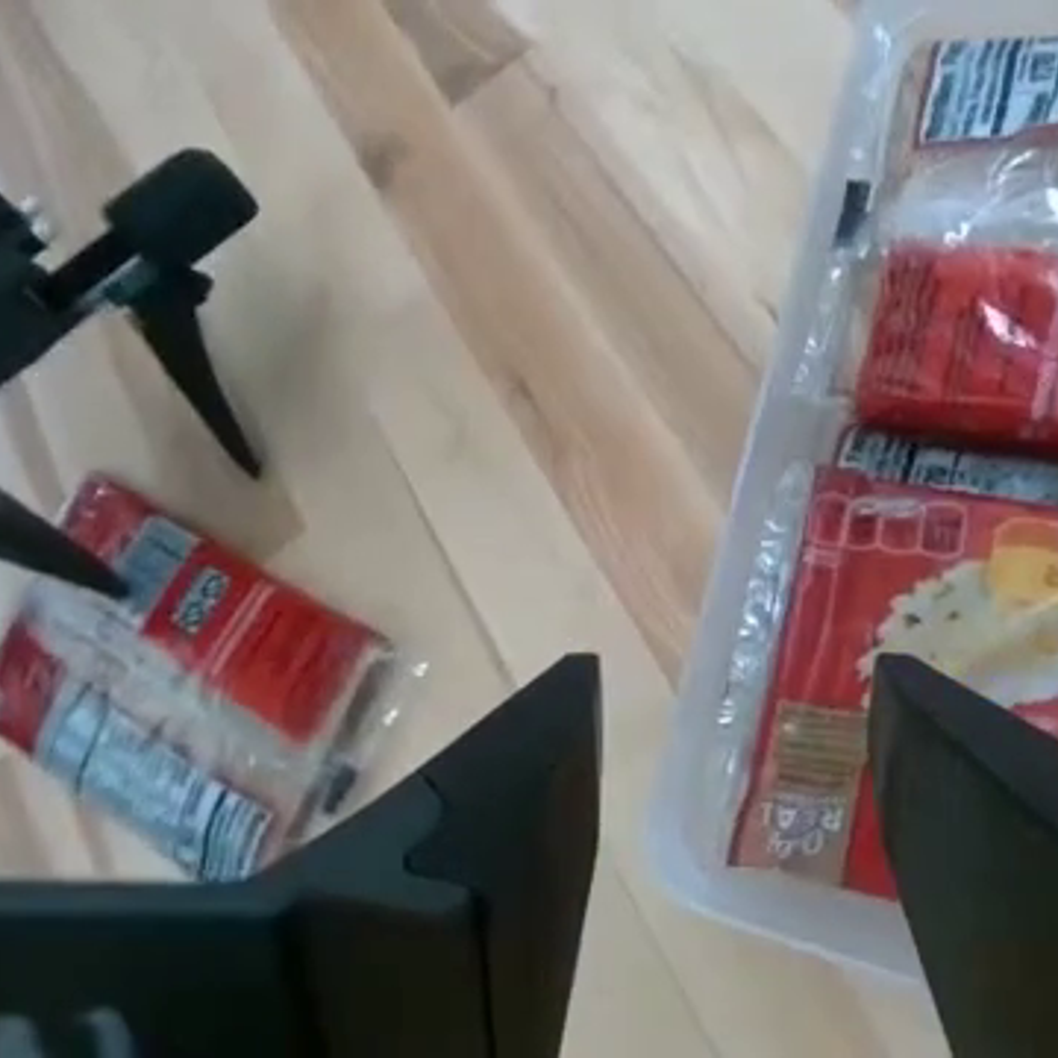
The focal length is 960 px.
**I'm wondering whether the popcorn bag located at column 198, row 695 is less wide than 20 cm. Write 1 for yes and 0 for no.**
1

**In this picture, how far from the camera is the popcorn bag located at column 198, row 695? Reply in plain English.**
It's roughly 33.2 cm from the lens.

